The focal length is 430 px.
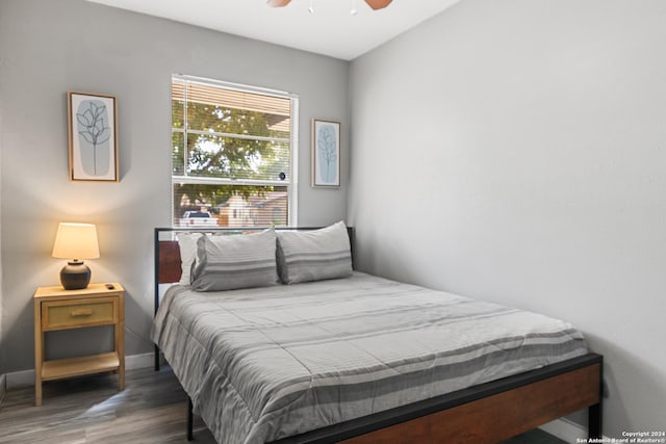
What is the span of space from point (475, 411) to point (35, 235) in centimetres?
275

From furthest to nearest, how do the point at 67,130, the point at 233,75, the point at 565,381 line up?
the point at 233,75 > the point at 67,130 > the point at 565,381

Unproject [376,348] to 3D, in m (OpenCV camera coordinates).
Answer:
(0.16, 0.48, 1.65)

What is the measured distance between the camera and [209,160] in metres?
3.37

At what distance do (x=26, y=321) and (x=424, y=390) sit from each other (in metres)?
2.59

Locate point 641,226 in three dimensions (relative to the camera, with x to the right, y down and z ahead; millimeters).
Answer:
(1362, 18, 1911)

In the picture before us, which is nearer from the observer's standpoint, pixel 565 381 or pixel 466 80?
pixel 565 381

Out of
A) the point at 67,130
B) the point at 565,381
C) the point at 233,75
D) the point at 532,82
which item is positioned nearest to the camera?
the point at 565,381

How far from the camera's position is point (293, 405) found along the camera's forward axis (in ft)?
4.30

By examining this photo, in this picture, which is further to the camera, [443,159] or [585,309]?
[443,159]

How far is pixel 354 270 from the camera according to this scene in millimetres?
3854

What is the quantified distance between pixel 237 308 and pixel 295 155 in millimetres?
1788

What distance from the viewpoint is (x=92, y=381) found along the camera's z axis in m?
2.81

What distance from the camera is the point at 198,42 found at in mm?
3246

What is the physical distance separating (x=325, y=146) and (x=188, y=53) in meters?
1.31

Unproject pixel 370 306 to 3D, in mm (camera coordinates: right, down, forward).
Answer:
(207, 460, 2361)

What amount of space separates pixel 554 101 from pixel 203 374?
2.17 m

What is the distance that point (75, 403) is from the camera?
2494 millimetres

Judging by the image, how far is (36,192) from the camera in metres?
2.76

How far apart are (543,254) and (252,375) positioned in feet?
5.51

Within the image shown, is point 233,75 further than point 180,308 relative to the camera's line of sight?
Yes

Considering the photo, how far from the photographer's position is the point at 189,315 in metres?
2.28

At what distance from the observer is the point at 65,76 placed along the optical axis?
9.25 feet
